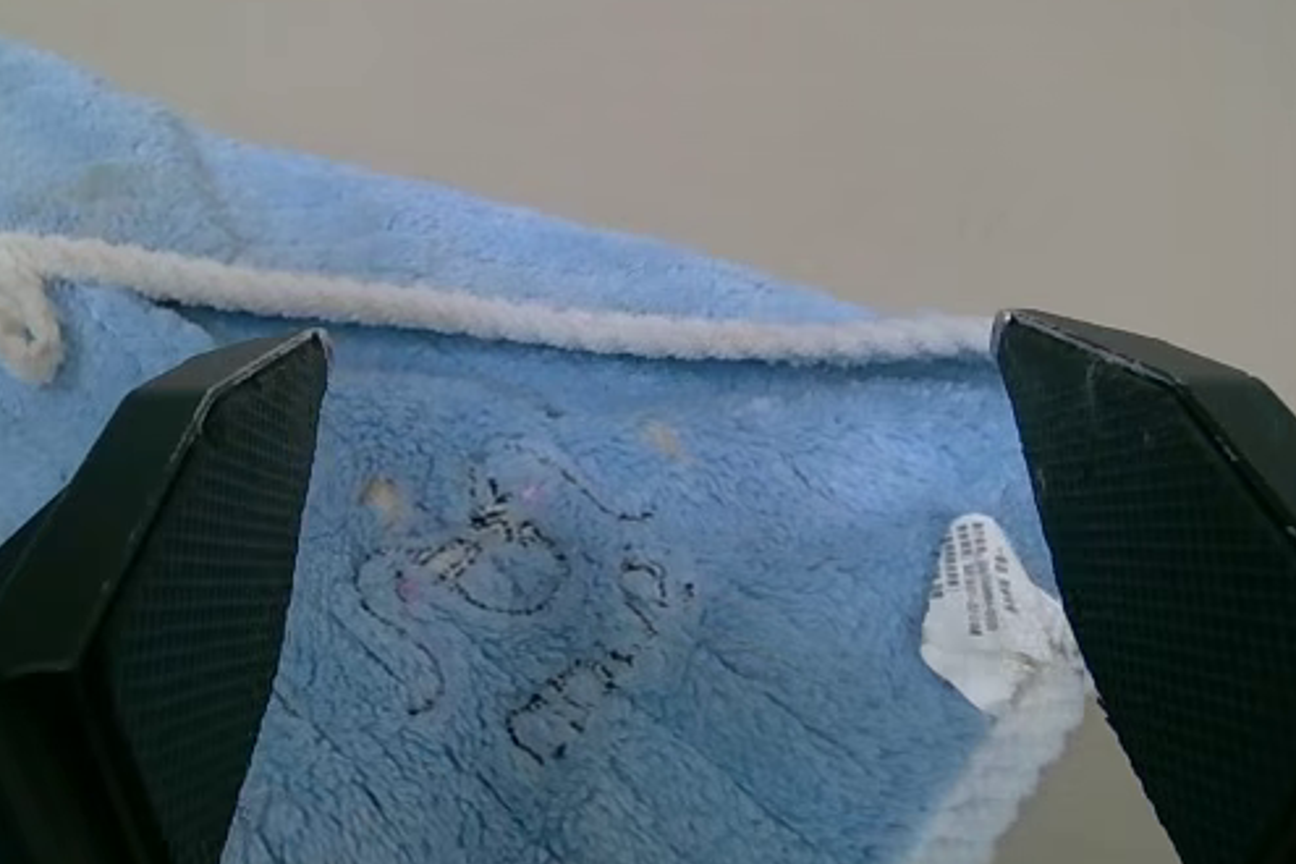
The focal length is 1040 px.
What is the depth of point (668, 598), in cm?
14.4
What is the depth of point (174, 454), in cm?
7.0
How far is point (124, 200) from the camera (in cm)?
21.3
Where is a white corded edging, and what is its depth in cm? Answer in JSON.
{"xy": [9, 268], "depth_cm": 19.3}
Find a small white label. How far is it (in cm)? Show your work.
Location: (996, 629)
Endpoints: (937, 560), (1027, 679)
Size in pixels = √((1027 - 937)² + (679 - 560)²) = 149 px
True size ≈ 1.9 cm
Depth = focal length × true size / size in pixels = 1040 × 1.9 / 149 = 13.3 cm
